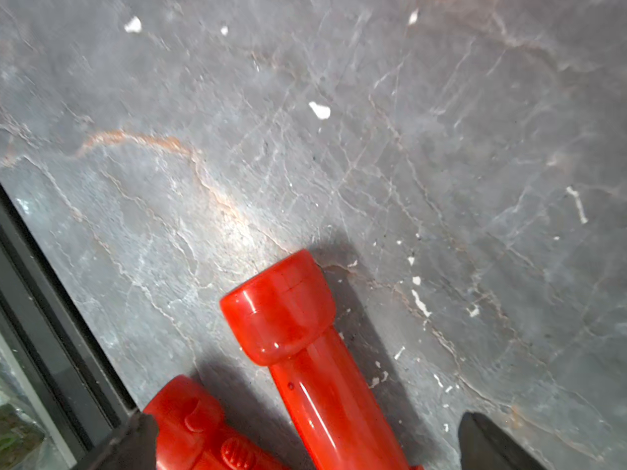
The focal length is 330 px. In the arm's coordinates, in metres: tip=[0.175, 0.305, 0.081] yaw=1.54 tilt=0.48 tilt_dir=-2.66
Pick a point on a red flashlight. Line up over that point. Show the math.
Red flashlight: at (280, 309)
Spot straight below the gripper: (336, 367)
Gap right in the picture ≈ -0.021 m
Gap up in the picture ≈ 0.023 m
Picture right, in the arm's axes = (cos(yaw), sin(yaw)) = (cos(1.54), sin(1.54)) = (0.031, 1.000)
Picture up, in the arm's axes = (-sin(yaw), cos(yaw)) = (-1.000, 0.031)
Move = gap right × picture right + gap up × picture up = -0.021 × (0.031, 1.000) + 0.023 × (-1.000, 0.031) = (-0.024, -0.020) m
Goal = tip + move = (0.175, 0.305) + (-0.024, -0.020) = (0.151, 0.285) m
Distance to move = √((-0.024)² + (-0.020)²) = 0.031 m
Lined up already (within 0.02 m)? 0.031 ≥ 0.02, so no
